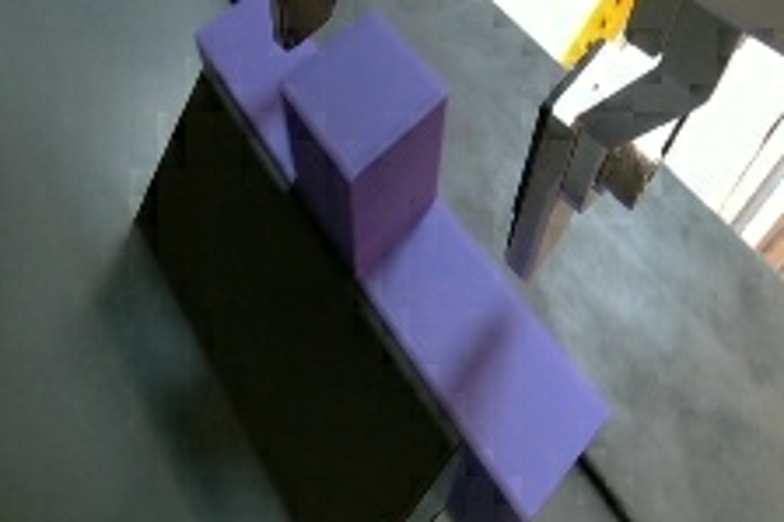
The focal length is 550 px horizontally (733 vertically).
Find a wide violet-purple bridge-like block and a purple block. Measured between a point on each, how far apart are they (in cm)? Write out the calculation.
Wide violet-purple bridge-like block: at (362, 141), depth ≈ 12.7 cm
Purple block: at (365, 113), depth ≈ 13.0 cm
Gap in the image plane ≈ 0.5 cm
Depth gap = 13.0 - 12.7 = 0.3 cm
Straight-line distance = √(gap in the image plane² + depth gap²) = √(0.5² + 0.3²) = 0.6 cm
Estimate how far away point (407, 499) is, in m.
0.136
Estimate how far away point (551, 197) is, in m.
0.122
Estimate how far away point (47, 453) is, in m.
0.117
